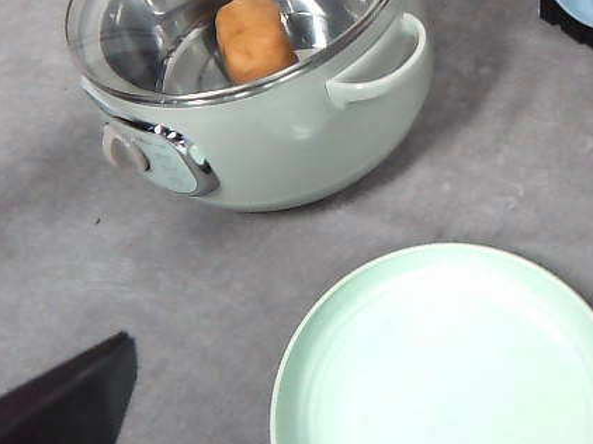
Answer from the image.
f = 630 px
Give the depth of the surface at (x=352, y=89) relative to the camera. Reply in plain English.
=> The distance from the camera to the surface at (x=352, y=89) is 37.0 centimetres.
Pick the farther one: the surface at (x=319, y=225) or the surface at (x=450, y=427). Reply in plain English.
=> Between the surface at (x=450, y=427) and the surface at (x=319, y=225), the one that lies farther from the camera is the surface at (x=319, y=225).
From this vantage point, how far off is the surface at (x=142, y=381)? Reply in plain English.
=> The distance from the camera to the surface at (x=142, y=381) comes out to 44.8 centimetres.
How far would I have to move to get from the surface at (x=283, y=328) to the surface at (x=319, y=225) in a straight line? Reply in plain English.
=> The surface at (x=283, y=328) and the surface at (x=319, y=225) are 8.2 centimetres apart.
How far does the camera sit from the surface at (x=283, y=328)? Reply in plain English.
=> In this image, the depth of the surface at (x=283, y=328) is roughly 43.7 centimetres.
